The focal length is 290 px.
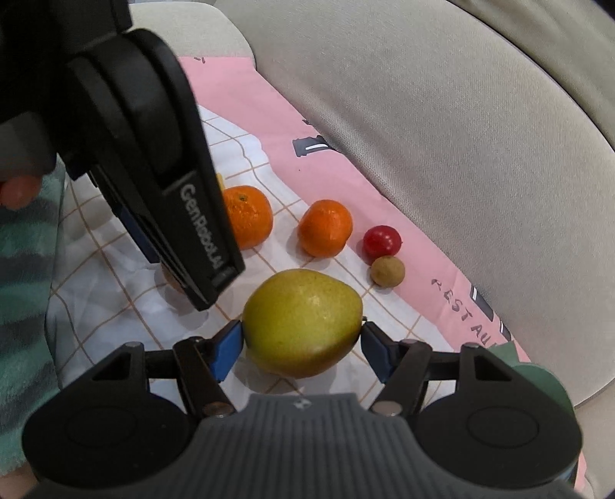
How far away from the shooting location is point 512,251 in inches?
10.45

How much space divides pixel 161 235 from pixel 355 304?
97 millimetres

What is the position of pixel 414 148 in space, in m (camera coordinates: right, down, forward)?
(0.126, -0.125, 0.298)

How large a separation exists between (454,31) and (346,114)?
18.9 centimetres

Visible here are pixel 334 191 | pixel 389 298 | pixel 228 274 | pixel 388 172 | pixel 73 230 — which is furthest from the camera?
pixel 388 172

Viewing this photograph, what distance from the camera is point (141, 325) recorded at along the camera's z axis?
150 mm

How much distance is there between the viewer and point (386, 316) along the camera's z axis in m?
0.216

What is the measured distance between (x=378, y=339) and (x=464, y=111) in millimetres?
285

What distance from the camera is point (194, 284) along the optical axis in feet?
0.276

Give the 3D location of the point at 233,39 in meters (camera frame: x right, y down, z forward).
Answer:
(-0.116, -0.358, 0.361)

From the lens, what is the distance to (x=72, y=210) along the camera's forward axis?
0.496 ft

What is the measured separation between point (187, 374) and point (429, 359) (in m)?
0.074

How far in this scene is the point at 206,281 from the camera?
0.086 meters

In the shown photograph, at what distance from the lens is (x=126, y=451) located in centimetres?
3.8

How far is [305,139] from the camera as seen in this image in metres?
0.289

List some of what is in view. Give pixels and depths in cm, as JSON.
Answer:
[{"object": "yellow-green pear", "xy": [303, 322], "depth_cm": 12.2}]

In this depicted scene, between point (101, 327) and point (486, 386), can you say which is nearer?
point (486, 386)

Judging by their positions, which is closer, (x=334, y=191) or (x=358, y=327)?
(x=358, y=327)
